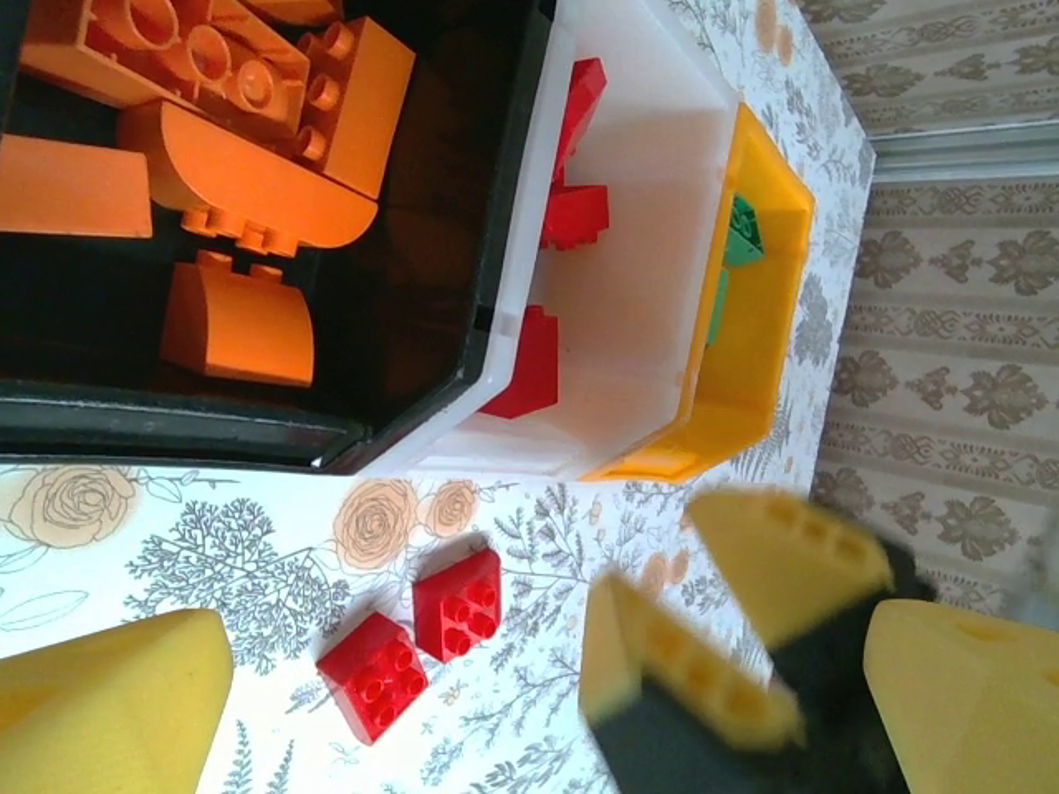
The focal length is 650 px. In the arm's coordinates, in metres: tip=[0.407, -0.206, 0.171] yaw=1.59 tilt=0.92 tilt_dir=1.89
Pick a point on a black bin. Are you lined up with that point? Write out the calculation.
Black bin: pixel (249, 434)
Going straight down, the gripper lands at: (189, 475)
Error right in the image ≈ 0.014 m
Error up in the image ≈ 0.009 m
Image right, in the arm's axes = (cos(yaw), sin(yaw)) = (cos(1.59), sin(1.59)) = (-0.019, 1.000)
Image up, in the arm's axes = (-sin(yaw), cos(yaw)) = (-1.000, -0.019)
Move = error right * image right + error up * image up = 0.014 * (-0.019, 1.000) + 0.009 * (-1.000, -0.019) = (-0.009, 0.014) m
New position = tip + move = (0.407, -0.206) + (-0.009, 0.014) = (0.398, -0.192) m
Distance to move = sqrt((-0.009)^2 + 0.014^2) = 0.017 m
Lined up (within 0.02 m)? 0.017 < 0.02, so yes
